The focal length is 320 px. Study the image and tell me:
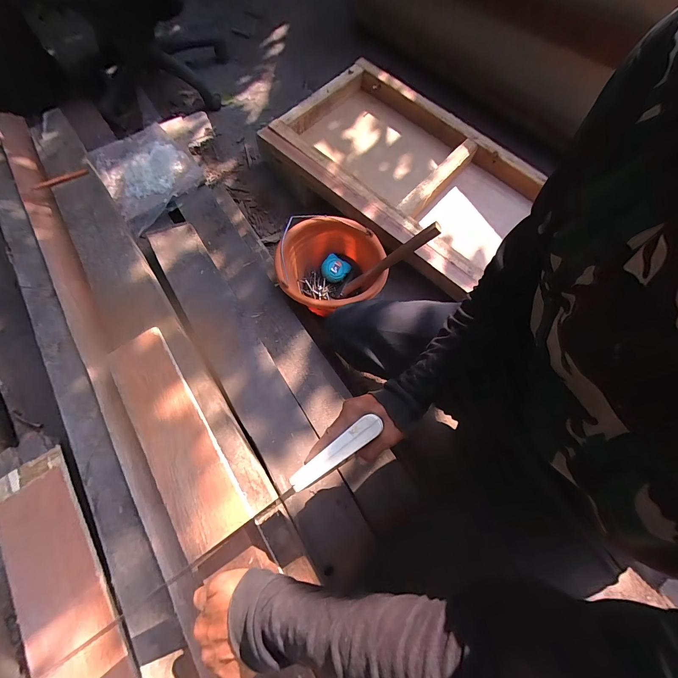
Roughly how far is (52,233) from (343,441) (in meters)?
0.873

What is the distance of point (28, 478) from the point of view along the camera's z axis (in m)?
0.540

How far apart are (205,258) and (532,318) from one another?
26.50 inches

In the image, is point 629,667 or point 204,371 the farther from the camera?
point 204,371

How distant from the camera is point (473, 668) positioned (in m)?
0.200

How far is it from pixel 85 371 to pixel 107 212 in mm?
367

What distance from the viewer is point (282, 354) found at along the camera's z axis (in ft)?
2.281

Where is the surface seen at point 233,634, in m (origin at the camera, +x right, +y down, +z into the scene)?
(-0.109, 0.306, 0.329)

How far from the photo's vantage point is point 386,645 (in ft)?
0.789

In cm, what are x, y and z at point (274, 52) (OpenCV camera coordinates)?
(-27.3, -121.1, 134.2)

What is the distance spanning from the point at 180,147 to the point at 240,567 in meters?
1.025

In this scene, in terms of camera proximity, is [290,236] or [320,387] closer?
[320,387]

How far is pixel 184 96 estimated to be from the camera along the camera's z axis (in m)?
1.198

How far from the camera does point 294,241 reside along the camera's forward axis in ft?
2.533

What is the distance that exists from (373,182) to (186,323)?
2.057ft

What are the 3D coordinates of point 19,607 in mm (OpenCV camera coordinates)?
(-468, 394, 465)

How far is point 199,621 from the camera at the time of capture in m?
0.347

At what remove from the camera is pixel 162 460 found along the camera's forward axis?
488 mm

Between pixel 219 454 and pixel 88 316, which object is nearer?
pixel 219 454

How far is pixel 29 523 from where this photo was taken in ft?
1.672

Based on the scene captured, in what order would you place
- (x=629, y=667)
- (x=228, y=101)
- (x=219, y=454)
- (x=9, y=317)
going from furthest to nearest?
1. (x=228, y=101)
2. (x=9, y=317)
3. (x=219, y=454)
4. (x=629, y=667)

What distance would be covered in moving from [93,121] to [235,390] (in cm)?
103.0

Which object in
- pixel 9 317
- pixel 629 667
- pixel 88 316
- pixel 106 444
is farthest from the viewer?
pixel 9 317
